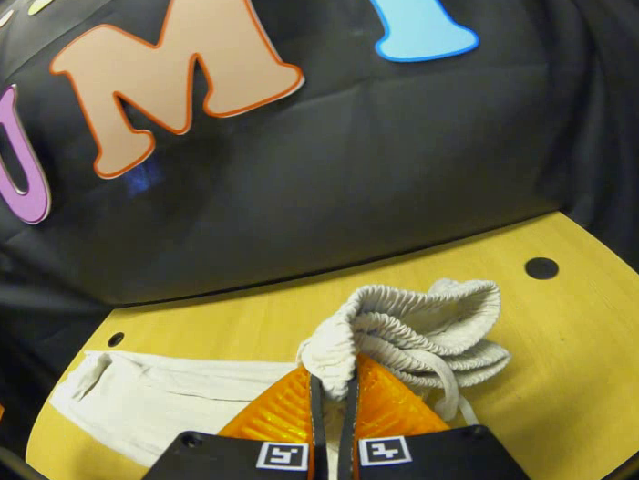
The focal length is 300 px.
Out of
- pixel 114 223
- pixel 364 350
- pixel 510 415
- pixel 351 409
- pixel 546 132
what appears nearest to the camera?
pixel 351 409

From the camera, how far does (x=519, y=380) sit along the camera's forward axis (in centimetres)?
21.7

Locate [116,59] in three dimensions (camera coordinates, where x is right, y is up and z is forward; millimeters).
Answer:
(-353, 346, 313)

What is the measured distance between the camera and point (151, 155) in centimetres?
42.7

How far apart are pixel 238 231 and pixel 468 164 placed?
0.417 m

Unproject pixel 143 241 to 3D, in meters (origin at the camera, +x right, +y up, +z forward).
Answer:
(-0.362, -0.004, 0.524)

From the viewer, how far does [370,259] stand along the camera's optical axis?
52.1 centimetres

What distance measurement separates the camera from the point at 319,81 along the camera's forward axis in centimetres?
38.5

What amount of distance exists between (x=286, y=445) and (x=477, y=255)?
18.12 inches

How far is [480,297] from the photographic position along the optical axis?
0.599ft

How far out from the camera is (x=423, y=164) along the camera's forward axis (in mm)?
433

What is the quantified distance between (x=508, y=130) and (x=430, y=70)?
0.173m

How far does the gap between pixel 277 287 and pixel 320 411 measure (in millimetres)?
458

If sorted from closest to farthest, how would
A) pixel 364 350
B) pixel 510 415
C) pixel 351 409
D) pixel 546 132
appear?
pixel 351 409 < pixel 364 350 < pixel 510 415 < pixel 546 132

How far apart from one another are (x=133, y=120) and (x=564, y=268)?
73.7 centimetres

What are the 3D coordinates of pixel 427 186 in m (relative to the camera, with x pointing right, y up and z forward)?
(0.177, 0.100, 0.452)

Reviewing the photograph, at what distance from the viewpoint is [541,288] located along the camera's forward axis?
0.313 metres

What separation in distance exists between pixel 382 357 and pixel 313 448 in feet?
0.298

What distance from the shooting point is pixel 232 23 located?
0.327 m

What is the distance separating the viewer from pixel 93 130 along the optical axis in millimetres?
368

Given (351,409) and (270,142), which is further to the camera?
(270,142)

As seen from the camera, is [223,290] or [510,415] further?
[223,290]
